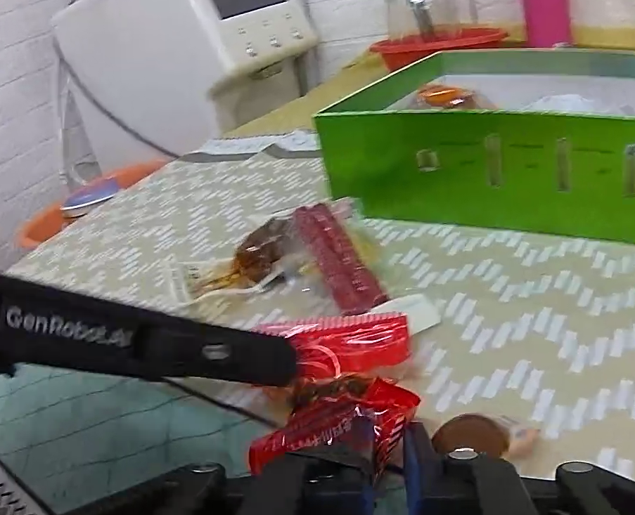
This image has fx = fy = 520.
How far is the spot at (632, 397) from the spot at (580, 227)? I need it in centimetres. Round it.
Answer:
Straight line: 12 cm.
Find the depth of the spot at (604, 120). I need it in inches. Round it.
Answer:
That's 8 in.
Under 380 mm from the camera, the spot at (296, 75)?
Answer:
No.
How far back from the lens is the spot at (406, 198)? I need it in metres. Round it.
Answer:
I'd say 0.30 m.
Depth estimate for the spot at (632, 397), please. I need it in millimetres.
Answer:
The spot at (632, 397) sits about 157 mm away.
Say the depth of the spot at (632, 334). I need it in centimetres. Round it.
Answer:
It's roughly 18 cm from the lens.
